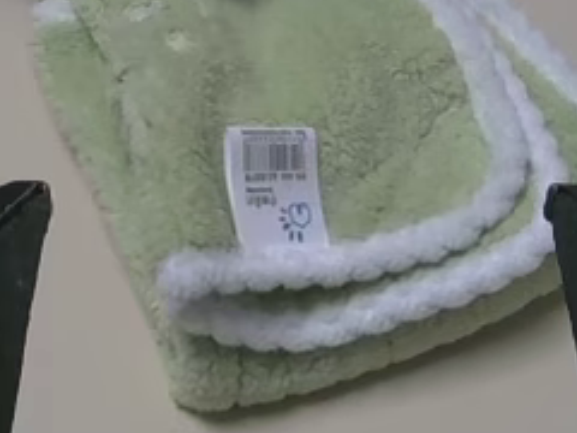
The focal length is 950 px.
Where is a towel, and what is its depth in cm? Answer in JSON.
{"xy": [328, 42], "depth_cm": 27.8}
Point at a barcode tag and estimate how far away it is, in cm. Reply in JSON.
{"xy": [272, 184], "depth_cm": 23.3}
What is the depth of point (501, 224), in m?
0.247
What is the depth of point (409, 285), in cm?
23.6
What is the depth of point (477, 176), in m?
0.252
